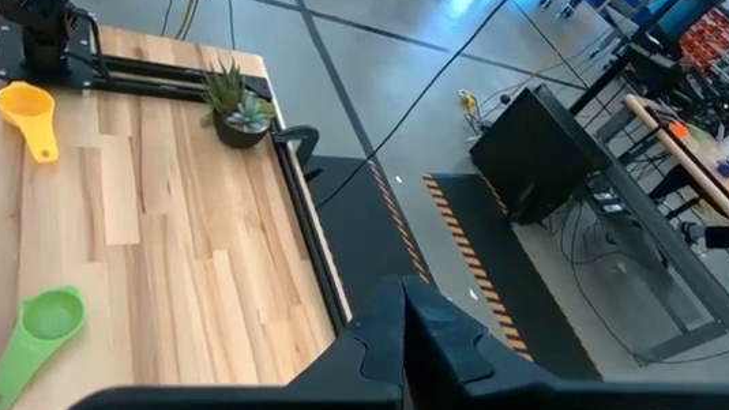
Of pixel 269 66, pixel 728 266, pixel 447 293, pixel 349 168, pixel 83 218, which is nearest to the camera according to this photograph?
pixel 83 218

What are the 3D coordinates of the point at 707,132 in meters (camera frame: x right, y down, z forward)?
(1.959, -0.411, 2.534)

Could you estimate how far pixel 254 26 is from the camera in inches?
102.14

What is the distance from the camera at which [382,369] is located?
0.061 m

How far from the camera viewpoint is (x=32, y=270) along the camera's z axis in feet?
1.741

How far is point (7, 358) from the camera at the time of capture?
451mm

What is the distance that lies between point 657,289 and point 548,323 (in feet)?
2.735

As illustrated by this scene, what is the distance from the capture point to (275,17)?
2774 mm

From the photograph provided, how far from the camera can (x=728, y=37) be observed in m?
3.021

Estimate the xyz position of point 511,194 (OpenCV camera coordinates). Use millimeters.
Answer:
(867, -63, 2628)

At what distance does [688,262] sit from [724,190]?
0.370 m

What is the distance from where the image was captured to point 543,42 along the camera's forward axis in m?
4.964

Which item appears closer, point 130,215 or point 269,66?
point 130,215

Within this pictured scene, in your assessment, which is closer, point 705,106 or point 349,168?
point 349,168

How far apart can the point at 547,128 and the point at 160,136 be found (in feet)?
7.046

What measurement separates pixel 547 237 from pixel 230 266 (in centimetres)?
242.1

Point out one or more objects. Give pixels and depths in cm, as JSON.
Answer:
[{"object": "yellow cup", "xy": [25, 111], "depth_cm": 64.3}]

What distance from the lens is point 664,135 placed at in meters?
2.234
